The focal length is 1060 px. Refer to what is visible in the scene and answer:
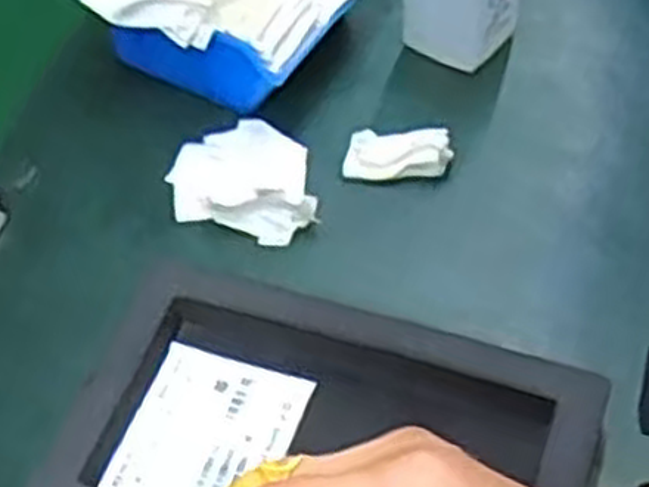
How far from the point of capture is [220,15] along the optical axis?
559 mm

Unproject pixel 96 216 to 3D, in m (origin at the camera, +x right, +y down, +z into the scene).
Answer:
(-0.123, -0.014, 0.570)

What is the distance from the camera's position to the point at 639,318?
51.2 centimetres

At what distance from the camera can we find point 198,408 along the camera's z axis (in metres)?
0.480

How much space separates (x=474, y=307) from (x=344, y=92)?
16.6 centimetres

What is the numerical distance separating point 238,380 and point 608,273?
0.195 metres

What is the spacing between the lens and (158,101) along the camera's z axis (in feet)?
2.046

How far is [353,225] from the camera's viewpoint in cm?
55.6

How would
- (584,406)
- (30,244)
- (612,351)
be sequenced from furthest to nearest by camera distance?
1. (30,244)
2. (612,351)
3. (584,406)

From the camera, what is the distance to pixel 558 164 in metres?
0.586

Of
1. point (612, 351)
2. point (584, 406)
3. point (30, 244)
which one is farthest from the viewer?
point (30, 244)

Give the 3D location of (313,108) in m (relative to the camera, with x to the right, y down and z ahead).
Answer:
(-0.006, -0.078, 0.618)

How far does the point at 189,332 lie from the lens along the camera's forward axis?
504 millimetres

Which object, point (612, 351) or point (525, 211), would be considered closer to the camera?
point (612, 351)

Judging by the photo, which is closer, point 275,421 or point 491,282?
point 275,421

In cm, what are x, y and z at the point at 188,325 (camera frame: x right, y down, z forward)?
(-6.6, 3.9, 50.5)

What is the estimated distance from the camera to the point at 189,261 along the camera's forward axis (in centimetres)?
53.1

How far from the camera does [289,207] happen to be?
1.798 feet

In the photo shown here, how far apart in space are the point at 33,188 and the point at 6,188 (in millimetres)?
15

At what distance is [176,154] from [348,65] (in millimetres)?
125

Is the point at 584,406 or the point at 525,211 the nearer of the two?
the point at 584,406

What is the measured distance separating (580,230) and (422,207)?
83 mm

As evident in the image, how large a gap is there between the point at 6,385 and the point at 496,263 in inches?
9.92
